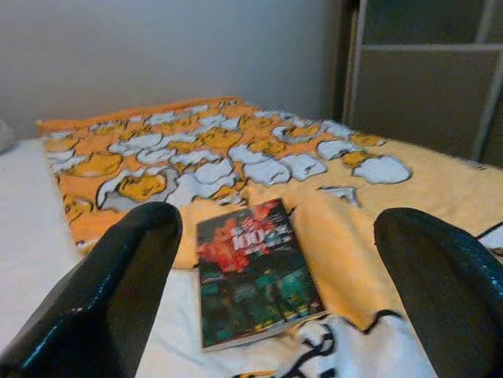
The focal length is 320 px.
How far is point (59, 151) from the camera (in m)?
0.87
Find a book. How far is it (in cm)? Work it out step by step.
Position in the image: (259, 290)
Edge pixels: (200, 289), (303, 258)
Size in the image = √((303 − 200)² + (289 − 258)²) = 108 px
True size ≈ 13.2 cm
Depth = focal length × true size ÷ size in the image = 320 × 13.2 ÷ 108 = 39.1 cm
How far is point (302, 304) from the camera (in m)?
0.34
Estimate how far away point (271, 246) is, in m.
0.42
